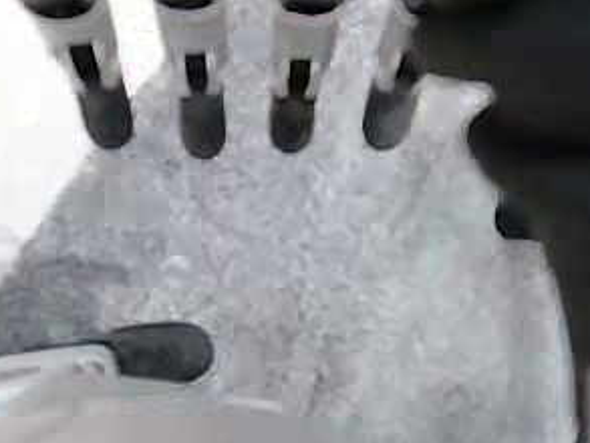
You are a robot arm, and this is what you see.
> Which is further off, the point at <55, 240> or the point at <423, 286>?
the point at <423, 286>
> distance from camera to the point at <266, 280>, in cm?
approx. 70.3 cm
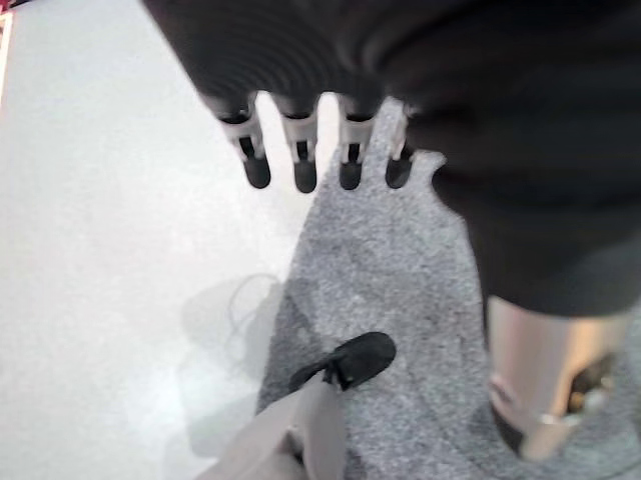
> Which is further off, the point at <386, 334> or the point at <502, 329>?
the point at <386, 334>
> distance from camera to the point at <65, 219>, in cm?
approx. 65.6 cm
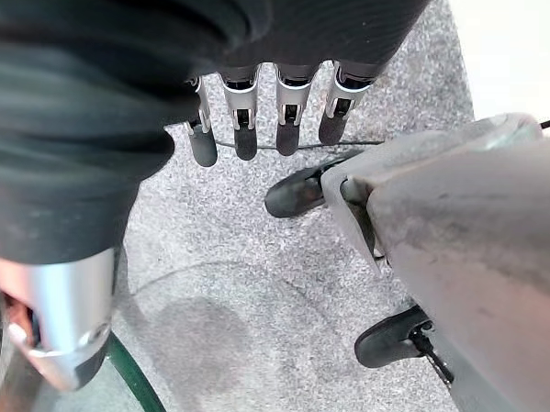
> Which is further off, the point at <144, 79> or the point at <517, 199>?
the point at <517, 199>
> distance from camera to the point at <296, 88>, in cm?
approx. 13.8 cm
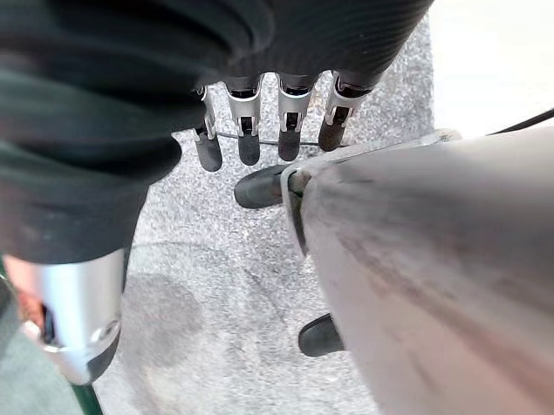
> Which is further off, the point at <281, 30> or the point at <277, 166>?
the point at <277, 166>
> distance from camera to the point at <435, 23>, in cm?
approx. 53.5 cm
